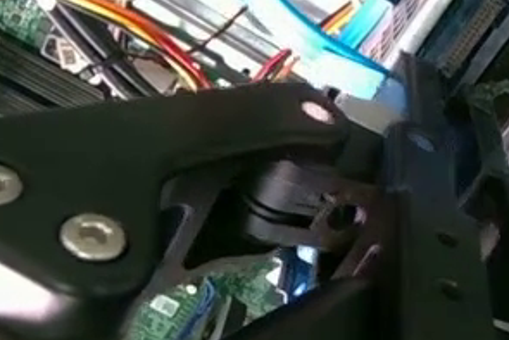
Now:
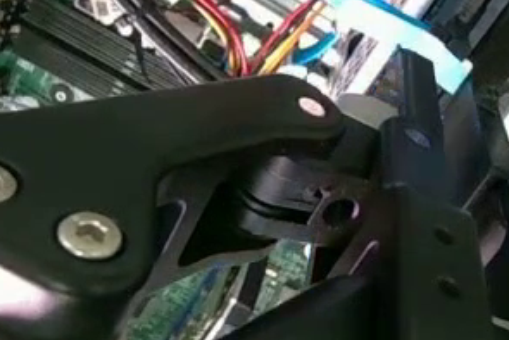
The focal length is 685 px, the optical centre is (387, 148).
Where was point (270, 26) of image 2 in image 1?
[246, 73]
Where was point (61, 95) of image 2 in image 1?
hidden
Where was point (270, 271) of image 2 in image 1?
hidden
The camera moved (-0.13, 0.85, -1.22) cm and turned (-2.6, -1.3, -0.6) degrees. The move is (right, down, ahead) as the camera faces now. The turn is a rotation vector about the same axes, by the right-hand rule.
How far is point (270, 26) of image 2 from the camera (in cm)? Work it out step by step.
Same point in image 1: (246, 73)
Lens distortion: small
With the camera's turn undone = (246, 73) rotated by (2.6, 1.3, 0.6) degrees = (262, 40)
Shift in y = 40 - 26 = 14 px
Pixels from centre = 40 - 148 = -108 px
Depth = (focal length * move down - pixels from centre * move ahead) / shift = (685 * 0.85 - (-108) * (-1.22)) / 14 = (582.25 - 131.76) / 14 = 450.49 / 14 = 32.2 cm
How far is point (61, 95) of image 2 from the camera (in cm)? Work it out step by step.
Same point in image 1: hidden, so can't triangulate
Depth ~ 33.7 cm
